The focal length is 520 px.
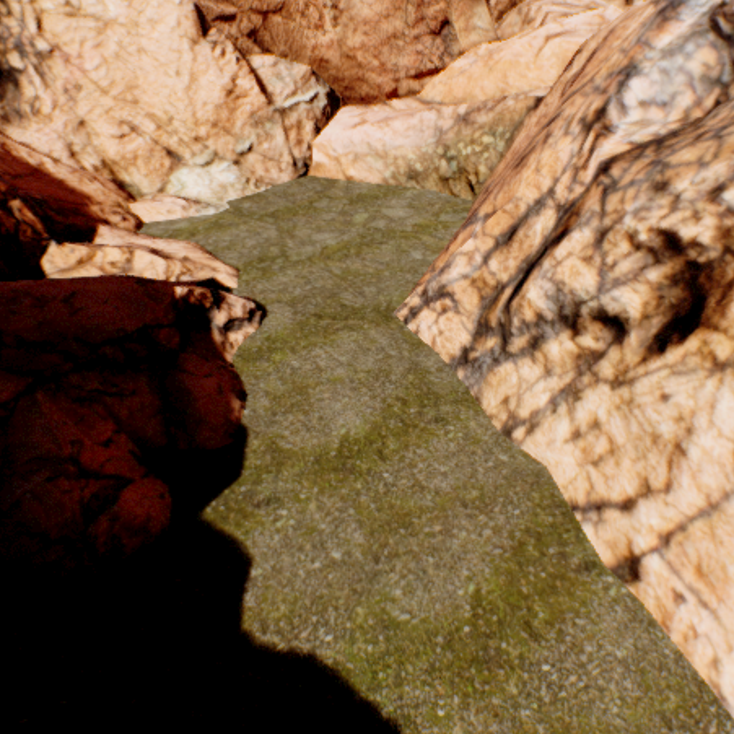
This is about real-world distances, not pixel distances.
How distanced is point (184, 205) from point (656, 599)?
47.9ft

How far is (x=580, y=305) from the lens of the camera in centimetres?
724

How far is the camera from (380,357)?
10072 millimetres

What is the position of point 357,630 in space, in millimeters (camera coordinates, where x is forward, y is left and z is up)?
(6265, 90, -2923)

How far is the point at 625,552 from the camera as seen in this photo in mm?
6723

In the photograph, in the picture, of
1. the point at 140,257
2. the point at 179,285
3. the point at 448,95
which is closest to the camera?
the point at 179,285

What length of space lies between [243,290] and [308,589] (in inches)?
284

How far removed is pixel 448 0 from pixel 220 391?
61.0 ft

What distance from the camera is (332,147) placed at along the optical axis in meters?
17.9

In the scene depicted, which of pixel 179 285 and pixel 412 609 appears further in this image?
pixel 179 285

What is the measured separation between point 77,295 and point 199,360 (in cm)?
234

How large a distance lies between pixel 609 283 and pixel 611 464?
2406 mm

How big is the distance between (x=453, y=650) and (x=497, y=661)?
48 centimetres

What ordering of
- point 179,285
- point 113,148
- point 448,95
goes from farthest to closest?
point 448,95, point 113,148, point 179,285

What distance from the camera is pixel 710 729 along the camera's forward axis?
556 cm

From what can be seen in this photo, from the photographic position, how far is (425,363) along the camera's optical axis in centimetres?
999

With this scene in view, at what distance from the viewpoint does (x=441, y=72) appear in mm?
19712

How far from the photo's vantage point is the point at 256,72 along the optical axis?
17.8 meters

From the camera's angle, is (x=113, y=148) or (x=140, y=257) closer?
(x=140, y=257)

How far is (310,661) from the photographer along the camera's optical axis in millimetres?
6021

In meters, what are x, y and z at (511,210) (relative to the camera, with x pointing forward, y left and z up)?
(8.99, -2.61, 2.83)

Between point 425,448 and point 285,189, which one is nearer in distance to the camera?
point 425,448

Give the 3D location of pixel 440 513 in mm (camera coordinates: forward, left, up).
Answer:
(7454, -1033, -1983)
